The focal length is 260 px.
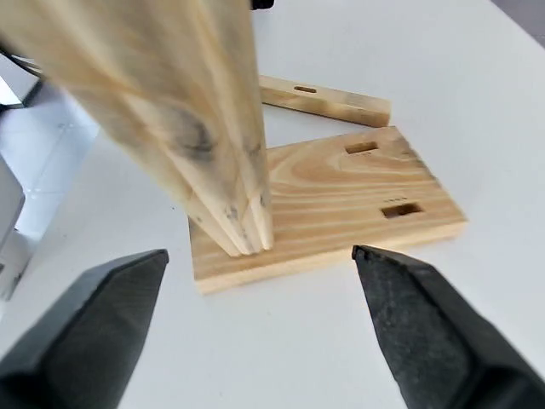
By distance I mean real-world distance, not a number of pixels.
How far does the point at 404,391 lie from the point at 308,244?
0.427 ft

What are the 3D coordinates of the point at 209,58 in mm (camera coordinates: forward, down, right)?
(74, -49, -17)

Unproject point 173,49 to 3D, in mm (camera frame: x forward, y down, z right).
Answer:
(68, -47, -25)

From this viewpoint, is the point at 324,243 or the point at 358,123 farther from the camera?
the point at 358,123

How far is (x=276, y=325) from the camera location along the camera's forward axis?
18.2 cm

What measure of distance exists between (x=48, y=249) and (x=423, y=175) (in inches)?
13.47

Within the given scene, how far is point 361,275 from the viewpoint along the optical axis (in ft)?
0.324

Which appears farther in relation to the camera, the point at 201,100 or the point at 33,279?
the point at 33,279

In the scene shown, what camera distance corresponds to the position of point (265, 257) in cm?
19.1

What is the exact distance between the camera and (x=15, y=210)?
0.207 m

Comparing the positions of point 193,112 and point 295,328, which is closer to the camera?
point 193,112

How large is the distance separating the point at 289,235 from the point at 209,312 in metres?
0.082

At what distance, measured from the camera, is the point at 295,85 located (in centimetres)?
30.9

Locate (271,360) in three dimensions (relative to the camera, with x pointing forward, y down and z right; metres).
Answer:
(0.171, 0.088, 0.002)

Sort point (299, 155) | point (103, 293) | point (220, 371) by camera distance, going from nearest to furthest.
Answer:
point (103, 293)
point (220, 371)
point (299, 155)

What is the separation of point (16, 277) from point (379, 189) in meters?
0.317

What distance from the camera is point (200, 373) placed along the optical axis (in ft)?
0.558

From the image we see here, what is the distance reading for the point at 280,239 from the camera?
0.199 metres

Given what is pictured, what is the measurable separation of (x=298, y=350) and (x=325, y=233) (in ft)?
0.281

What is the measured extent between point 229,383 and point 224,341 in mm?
26

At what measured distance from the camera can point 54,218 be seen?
0.254 m

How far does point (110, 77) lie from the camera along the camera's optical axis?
68mm

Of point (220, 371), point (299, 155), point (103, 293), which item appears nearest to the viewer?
point (103, 293)
